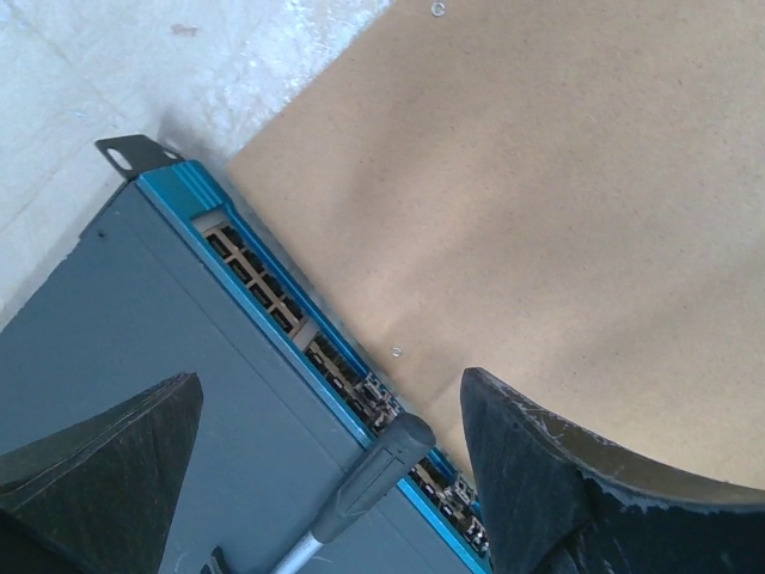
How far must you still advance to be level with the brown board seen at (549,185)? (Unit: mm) Roughly 85 mm
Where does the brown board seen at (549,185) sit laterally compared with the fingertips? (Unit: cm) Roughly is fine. Right 8 cm
